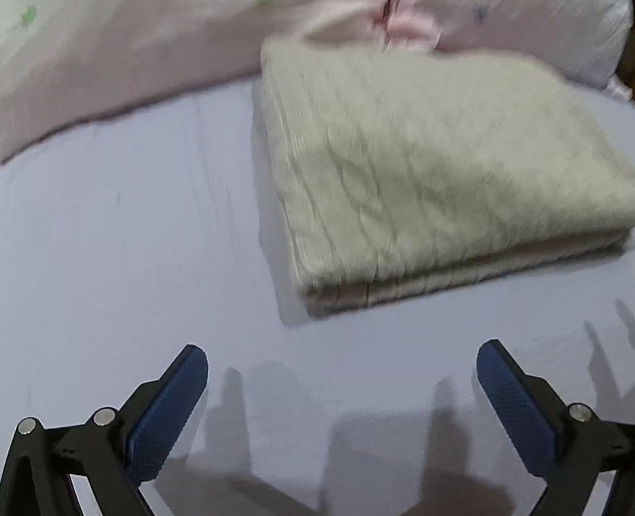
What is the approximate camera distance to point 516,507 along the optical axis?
12.0 cm

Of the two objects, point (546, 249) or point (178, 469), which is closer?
point (178, 469)

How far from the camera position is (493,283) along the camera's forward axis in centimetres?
19.3

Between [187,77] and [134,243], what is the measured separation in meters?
0.19

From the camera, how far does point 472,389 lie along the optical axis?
16.0cm

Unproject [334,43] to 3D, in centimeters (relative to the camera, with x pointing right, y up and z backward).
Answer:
(1.5, 23.3, -30.0)

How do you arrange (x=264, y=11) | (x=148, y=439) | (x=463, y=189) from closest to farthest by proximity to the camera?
1. (x=148, y=439)
2. (x=463, y=189)
3. (x=264, y=11)

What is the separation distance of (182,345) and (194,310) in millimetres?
22

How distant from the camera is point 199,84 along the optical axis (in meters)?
0.29

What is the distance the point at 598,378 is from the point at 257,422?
229 millimetres

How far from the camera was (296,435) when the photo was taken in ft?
0.48

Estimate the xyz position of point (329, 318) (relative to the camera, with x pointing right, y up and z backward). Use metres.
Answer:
(0.007, -0.034, -0.181)

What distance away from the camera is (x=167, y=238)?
0.20 m

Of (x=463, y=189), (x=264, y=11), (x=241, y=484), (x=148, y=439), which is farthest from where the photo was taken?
(x=264, y=11)

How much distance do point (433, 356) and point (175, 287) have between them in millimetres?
157

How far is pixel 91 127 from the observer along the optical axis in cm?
27.7

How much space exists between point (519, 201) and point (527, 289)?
6.7 cm

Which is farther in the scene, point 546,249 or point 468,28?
point 468,28

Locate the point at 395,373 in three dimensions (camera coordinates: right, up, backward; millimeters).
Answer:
(41, -63, -166)

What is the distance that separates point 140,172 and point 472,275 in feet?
0.86

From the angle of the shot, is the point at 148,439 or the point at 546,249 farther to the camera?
the point at 546,249

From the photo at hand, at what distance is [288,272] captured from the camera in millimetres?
193

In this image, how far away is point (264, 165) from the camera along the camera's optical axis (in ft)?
0.77
